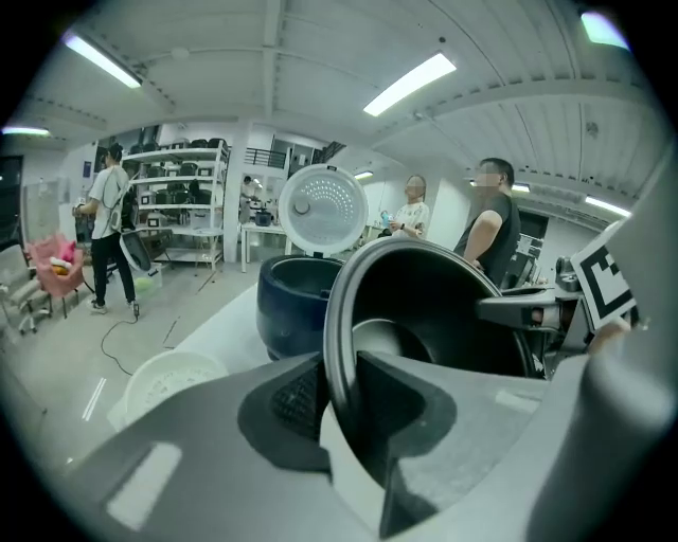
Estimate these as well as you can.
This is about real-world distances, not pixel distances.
Now find how far the spot at (444,314) is from the spot at (271,310). A rough figure will do. Spell it out.
Answer:
twenty-seven centimetres
Measure the spot at (233,147) to the spot at (214,276), straight line. A rough figure will do. Spell it out.
Answer:
two hundred nineteen centimetres
Range to the spot at (311,310)? A rough figure will do. Spell it out.
Answer:
twenty-five centimetres
